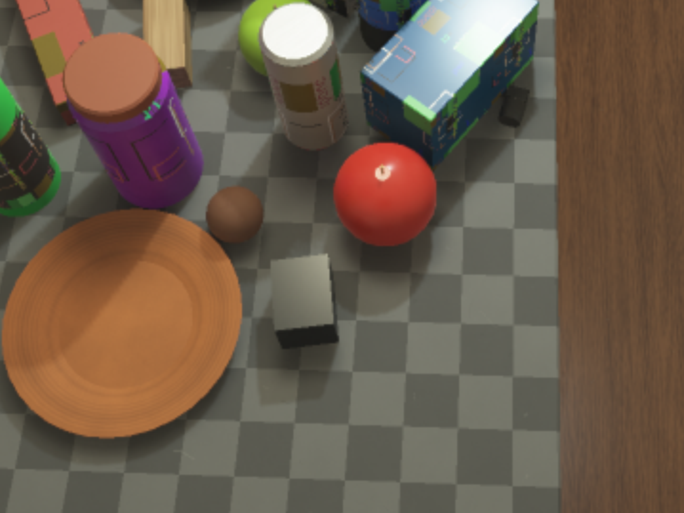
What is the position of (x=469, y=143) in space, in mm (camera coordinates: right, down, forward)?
(101, -88, 918)

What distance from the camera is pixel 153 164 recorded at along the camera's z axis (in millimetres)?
852

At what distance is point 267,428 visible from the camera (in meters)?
0.847

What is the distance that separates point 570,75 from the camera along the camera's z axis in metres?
1.984

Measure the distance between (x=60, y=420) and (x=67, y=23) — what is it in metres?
0.319

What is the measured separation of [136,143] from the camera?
2.689 feet

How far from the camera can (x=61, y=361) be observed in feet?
2.870

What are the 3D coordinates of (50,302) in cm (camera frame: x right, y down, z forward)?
(-21.4, 3.3, 89.0)

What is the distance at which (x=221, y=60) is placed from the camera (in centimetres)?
96.8

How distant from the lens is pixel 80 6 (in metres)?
0.982

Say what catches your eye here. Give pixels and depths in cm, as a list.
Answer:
- box (450, 61): 85.3 cm
- block (303, 302): 83.6 cm

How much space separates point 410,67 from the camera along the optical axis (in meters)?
0.854
